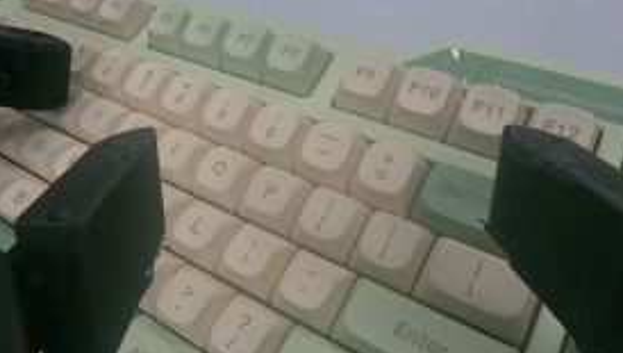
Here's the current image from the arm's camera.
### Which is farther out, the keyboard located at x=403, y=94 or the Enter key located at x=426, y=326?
The keyboard

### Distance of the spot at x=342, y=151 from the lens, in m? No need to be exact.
About 0.15 meters

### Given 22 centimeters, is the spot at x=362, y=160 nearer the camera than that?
Yes

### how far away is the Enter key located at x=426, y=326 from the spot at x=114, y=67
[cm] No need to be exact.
About 14 centimeters

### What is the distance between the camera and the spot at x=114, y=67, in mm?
About 182 millimeters

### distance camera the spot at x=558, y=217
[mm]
About 75 millimeters

